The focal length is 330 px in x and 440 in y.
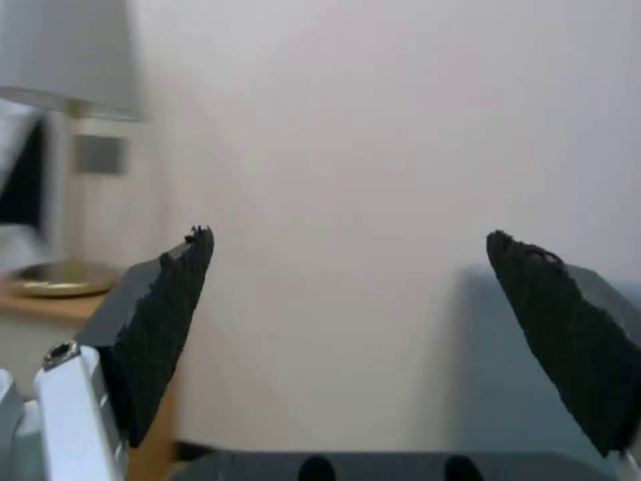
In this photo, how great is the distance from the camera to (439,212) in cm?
91.2

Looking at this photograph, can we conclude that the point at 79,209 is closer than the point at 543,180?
No

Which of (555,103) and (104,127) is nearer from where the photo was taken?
(555,103)

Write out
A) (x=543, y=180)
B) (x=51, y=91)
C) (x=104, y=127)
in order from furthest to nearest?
(x=104, y=127) > (x=543, y=180) > (x=51, y=91)

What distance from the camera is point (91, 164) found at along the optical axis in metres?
1.071

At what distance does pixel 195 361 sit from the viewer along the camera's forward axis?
3.389 feet

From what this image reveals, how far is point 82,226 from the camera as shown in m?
1.076

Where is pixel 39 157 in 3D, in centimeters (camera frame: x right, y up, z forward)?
(-92.2, 20.2, 105.3)

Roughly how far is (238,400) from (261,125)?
25.45 inches

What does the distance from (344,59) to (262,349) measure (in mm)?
696

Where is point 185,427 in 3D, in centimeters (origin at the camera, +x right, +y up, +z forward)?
(-44.0, -45.7, 104.2)

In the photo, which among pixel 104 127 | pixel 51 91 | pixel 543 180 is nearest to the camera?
pixel 51 91

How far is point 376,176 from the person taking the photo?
935 millimetres

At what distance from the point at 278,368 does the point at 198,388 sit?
272 mm

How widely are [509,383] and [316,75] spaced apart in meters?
0.787

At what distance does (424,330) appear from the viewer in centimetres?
93.1

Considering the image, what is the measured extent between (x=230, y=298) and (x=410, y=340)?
21.80 inches

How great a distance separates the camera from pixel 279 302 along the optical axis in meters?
0.991

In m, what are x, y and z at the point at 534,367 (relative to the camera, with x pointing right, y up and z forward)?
(0.488, -0.217, 0.732)

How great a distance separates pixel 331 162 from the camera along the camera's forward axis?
0.954 m

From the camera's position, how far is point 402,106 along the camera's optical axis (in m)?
0.915

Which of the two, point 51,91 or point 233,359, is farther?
point 233,359

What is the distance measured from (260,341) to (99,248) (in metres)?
0.596
